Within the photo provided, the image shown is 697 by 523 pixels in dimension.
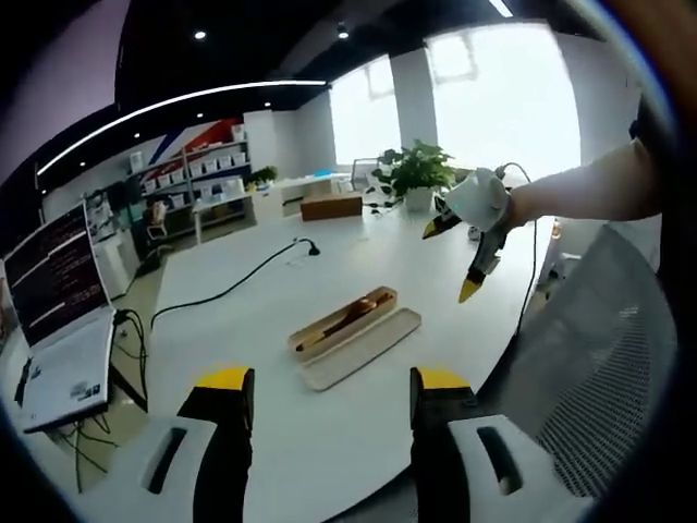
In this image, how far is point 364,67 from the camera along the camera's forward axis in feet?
9.298

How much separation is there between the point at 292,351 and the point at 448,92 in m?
3.034

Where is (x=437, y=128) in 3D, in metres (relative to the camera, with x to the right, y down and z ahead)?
(1.188, -1.660, 2.281)

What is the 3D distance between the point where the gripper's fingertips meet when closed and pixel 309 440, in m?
0.201

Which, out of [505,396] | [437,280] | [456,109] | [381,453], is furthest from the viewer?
[456,109]

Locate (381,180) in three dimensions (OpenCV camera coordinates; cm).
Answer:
(19.8, -39.7, 103.5)

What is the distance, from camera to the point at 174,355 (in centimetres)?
35.8

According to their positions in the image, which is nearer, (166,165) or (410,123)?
(410,123)

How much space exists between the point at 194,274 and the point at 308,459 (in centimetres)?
72.9

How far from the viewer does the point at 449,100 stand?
200.1 cm

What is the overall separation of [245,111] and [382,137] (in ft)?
12.160

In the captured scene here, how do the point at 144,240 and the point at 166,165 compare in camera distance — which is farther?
the point at 166,165

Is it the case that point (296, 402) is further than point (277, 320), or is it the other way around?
point (277, 320)

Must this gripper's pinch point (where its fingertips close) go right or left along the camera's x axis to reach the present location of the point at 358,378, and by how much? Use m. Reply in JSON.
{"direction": "right", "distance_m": 0.030}

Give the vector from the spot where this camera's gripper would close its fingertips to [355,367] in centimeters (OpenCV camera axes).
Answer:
(2.6, 11.0, 20.6)

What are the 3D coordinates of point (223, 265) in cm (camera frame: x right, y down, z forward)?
(-41.4, 0.5, 74.9)

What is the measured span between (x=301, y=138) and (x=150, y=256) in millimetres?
4406

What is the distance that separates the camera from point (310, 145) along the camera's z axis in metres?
4.929

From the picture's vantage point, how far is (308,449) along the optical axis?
213mm

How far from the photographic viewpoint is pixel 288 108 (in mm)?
4875

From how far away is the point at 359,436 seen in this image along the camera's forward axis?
226 millimetres

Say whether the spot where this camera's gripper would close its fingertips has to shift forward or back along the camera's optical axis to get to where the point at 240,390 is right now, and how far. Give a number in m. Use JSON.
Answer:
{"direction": "back", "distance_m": 0.043}

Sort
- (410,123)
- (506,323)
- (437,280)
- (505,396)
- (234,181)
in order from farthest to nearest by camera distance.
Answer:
1. (234,181)
2. (410,123)
3. (437,280)
4. (506,323)
5. (505,396)

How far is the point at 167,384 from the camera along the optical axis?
289 mm

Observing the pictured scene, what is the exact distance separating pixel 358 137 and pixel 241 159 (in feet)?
9.528

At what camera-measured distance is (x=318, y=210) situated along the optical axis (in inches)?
43.19

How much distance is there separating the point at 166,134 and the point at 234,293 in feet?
19.815
